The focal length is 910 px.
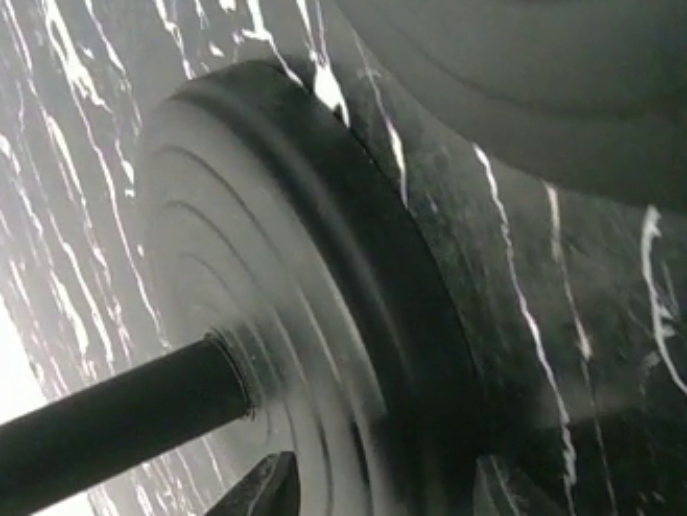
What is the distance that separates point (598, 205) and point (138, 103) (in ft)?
0.515

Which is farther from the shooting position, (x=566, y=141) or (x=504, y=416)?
(x=504, y=416)

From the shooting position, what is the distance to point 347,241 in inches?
5.60

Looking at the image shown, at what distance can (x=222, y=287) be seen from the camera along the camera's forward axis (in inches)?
7.12

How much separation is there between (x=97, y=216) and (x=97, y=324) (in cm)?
8.7

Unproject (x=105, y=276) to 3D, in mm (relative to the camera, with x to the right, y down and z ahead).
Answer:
(-88, 8, 343)

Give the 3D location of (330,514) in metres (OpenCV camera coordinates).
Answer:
(-0.002, 0.050, 0.172)

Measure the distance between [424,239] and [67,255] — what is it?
0.278m

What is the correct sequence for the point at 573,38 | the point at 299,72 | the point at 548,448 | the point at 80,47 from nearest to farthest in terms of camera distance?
1. the point at 573,38
2. the point at 548,448
3. the point at 299,72
4. the point at 80,47

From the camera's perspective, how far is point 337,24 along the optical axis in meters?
0.142

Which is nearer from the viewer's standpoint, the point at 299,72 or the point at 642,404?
the point at 642,404

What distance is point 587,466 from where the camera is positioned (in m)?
0.125

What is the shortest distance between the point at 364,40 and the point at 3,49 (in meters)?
0.253

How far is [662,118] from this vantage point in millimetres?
73

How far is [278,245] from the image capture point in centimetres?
15.3

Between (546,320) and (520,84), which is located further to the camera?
(546,320)

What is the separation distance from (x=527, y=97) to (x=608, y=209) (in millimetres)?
25

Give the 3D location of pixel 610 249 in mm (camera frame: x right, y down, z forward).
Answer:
(32, -1, 106)

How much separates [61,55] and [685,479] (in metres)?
0.231

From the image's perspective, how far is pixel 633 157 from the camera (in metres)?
0.079

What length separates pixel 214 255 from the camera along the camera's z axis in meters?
0.177

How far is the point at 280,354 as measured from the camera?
0.167m

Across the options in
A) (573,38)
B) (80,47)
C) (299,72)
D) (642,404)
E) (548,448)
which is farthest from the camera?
(80,47)
